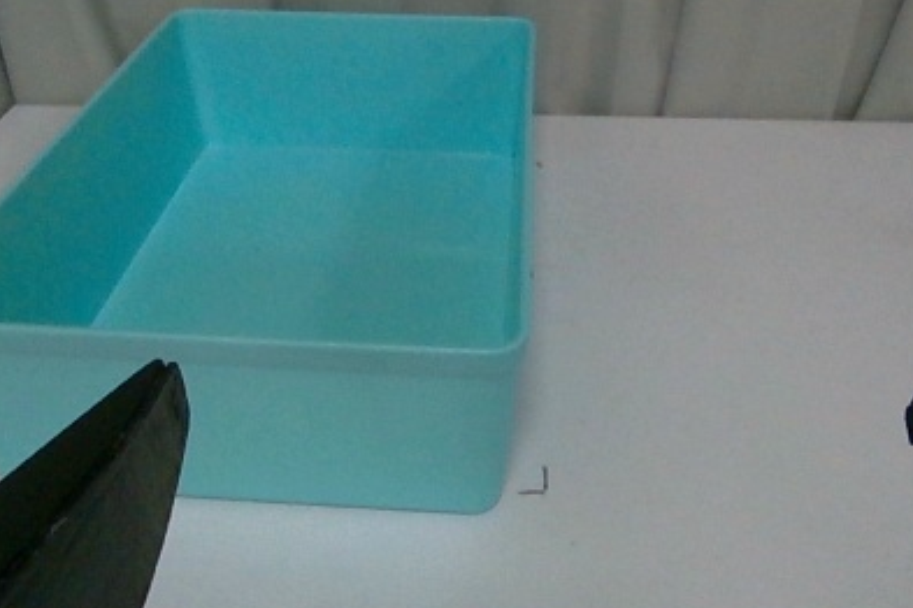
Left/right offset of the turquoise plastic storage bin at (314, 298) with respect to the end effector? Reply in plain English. Probably 0.088 metres to the left.
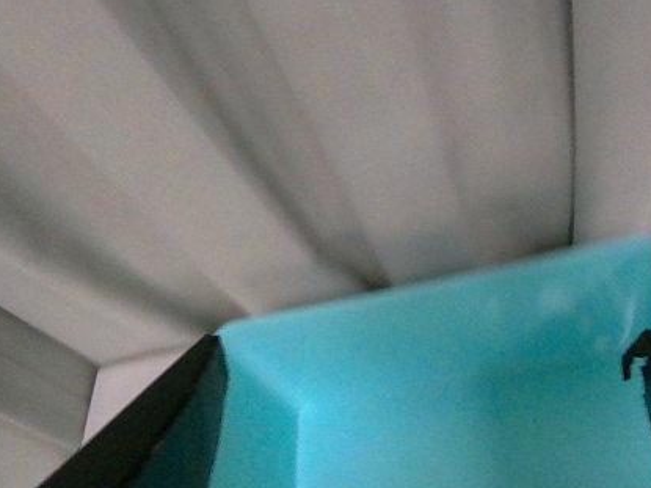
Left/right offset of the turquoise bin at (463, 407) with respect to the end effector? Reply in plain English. Probably 0.050 metres to the right.
